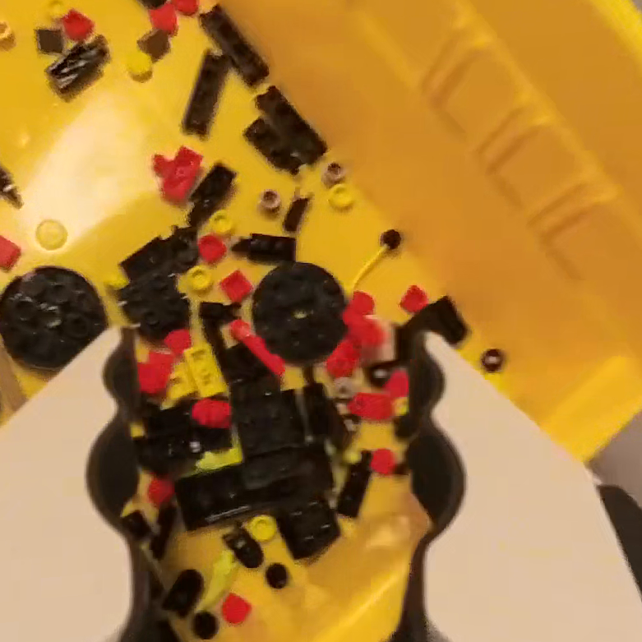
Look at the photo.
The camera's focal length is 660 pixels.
the spot at pixel (418, 130) range from camera = 198 millimetres.
the spot at pixel (592, 160) distance to camera = 163 millimetres.
farther object (the spot at pixel (298, 395) | the spot at pixel (469, 464)) = The spot at pixel (298, 395).
viewer distance to the spot at pixel (331, 61) = 208 millimetres.
the spot at pixel (78, 634) observed depth = 66 millimetres.
3D distance between the spot at pixel (331, 61) and the spot at pixel (592, 160) = 85 millimetres.
the spot at pixel (44, 177) camera distance = 210 millimetres.
